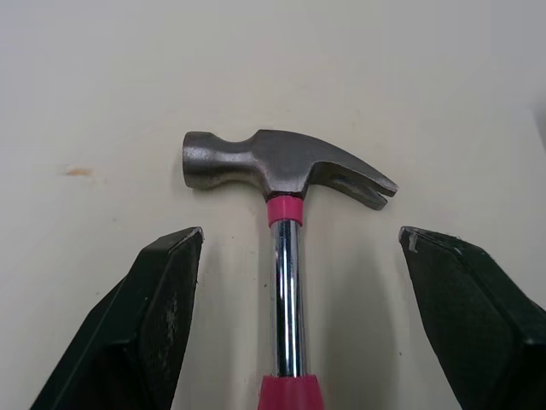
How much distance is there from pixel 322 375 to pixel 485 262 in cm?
5.8

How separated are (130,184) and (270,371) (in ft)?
0.269

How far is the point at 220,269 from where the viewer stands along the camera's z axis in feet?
0.371

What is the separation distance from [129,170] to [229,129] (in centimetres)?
4.2

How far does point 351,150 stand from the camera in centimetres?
13.5

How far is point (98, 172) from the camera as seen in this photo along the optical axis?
5.02 inches

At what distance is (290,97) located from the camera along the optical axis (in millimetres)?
147

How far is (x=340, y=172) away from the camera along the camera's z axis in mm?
122

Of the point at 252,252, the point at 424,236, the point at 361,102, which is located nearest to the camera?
the point at 424,236

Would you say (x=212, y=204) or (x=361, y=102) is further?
(x=361, y=102)

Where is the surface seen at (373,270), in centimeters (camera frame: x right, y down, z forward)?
(3.3, 2.2, 11.4)

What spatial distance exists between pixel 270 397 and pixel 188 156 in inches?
3.14

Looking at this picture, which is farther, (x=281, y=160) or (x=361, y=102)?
(x=361, y=102)

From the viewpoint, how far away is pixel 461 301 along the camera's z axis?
0.071 m

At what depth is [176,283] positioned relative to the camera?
7.8 cm

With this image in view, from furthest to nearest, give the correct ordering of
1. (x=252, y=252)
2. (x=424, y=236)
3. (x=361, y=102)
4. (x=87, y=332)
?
(x=361, y=102) > (x=252, y=252) > (x=424, y=236) > (x=87, y=332)

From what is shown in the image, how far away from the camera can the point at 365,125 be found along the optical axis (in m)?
0.141

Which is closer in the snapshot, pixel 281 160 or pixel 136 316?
pixel 136 316

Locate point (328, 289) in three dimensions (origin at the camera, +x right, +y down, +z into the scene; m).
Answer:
(0.018, 0.028, 0.112)

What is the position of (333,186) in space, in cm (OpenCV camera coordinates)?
(2.2, -0.7, 12.8)

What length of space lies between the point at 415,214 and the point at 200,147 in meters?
0.082

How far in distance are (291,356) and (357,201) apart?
0.061 meters

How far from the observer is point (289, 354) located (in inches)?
3.70
